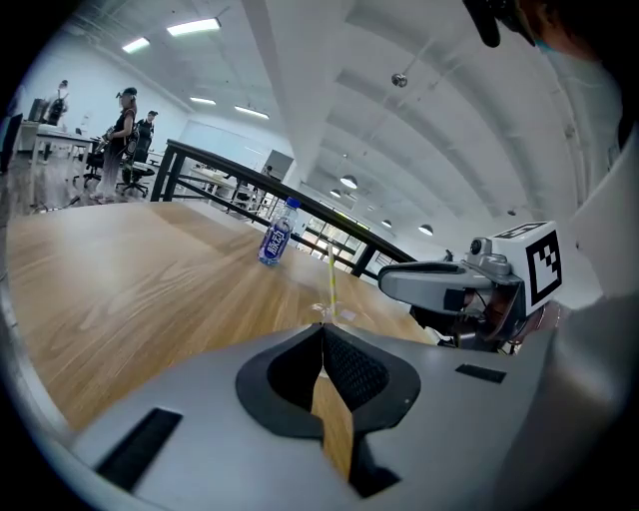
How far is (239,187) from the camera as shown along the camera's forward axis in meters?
1.963

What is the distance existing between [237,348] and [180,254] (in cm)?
33.7

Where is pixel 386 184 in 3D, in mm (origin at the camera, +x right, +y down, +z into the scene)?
(2337, -2461, 4799)

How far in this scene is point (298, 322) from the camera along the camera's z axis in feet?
0.928

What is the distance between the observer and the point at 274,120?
136.02 inches

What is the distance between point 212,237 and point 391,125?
4.132 m

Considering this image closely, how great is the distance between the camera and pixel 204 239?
37.4 cm

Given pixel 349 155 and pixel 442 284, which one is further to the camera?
pixel 349 155

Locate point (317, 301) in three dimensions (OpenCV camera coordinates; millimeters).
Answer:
(-10, 130, 393)

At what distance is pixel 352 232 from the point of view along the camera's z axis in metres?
0.875

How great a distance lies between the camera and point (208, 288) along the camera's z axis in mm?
235

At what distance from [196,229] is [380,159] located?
16.080ft

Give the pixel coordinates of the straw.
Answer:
(332, 284)

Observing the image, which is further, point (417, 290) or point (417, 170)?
point (417, 170)

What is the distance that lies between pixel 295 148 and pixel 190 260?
408.9 cm

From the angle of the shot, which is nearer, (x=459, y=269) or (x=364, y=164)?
(x=459, y=269)

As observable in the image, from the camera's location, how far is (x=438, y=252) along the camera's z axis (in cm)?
551.3

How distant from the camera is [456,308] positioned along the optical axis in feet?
0.319
